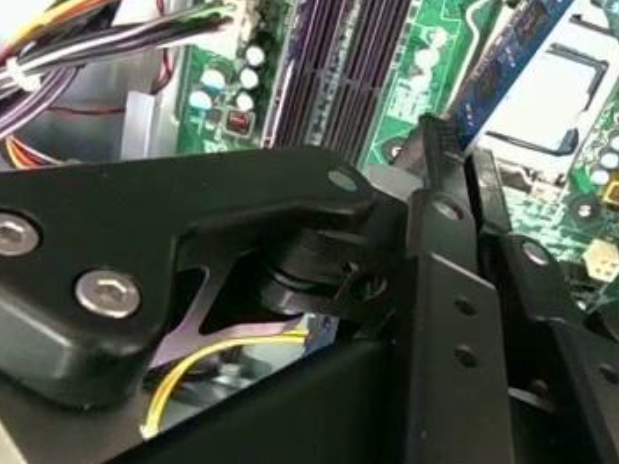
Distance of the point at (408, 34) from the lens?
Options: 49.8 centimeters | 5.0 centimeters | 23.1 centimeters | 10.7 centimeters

23.1 centimeters

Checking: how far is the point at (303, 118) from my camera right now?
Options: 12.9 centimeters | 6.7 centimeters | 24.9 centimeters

24.9 centimeters

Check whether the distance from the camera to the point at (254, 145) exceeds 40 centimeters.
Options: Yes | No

No

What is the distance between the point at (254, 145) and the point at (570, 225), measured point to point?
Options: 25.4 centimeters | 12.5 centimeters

12.5 centimeters

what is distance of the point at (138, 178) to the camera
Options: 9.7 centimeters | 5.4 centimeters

9.7 centimeters

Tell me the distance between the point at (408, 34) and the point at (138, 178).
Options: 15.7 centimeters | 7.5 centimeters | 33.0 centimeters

15.7 centimeters

